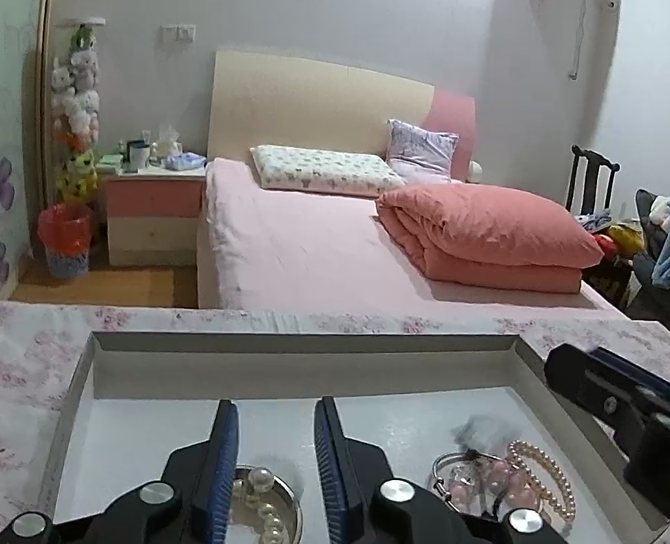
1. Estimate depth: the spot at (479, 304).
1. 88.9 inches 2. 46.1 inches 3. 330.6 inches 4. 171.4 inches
2. 46.1 inches
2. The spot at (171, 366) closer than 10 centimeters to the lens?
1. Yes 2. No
2. No
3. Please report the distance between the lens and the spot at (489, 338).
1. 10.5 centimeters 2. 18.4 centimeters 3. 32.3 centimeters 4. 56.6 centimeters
3. 32.3 centimeters
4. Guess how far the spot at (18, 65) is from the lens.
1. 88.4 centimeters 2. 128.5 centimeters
2. 128.5 centimeters
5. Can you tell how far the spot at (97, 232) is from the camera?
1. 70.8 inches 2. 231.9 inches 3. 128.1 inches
1. 70.8 inches
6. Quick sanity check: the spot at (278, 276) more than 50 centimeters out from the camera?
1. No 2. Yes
2. Yes
